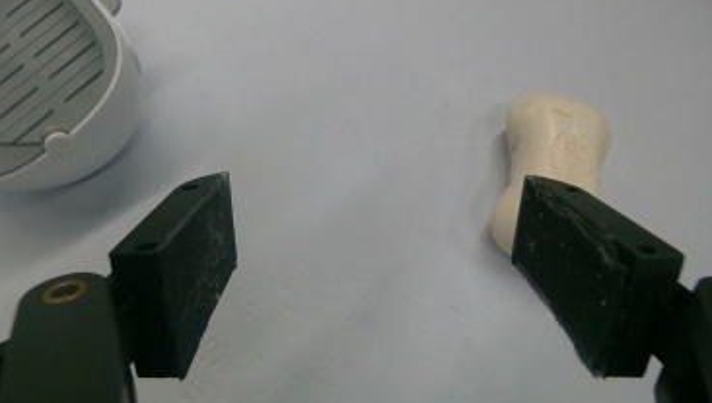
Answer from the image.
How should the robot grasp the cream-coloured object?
Gently, across its narrow middle.
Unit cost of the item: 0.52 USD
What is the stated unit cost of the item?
The stated unit cost is 0.52 USD.
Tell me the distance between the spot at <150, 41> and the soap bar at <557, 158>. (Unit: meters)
0.231 m.
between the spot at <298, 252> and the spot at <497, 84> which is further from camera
The spot at <497, 84>.
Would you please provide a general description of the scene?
Two black gripper jaws extend over a plain, pale surface. A cream-coloured bar with a narrowed middle lies on the right, partly hidden by one of the jaws. At the upper left, a rounded grey and white object with a slotted top is partly in view.
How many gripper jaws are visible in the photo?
Two jaws.
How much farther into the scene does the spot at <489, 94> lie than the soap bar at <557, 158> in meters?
0.058 m.
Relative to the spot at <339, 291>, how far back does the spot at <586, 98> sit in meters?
0.069 m.
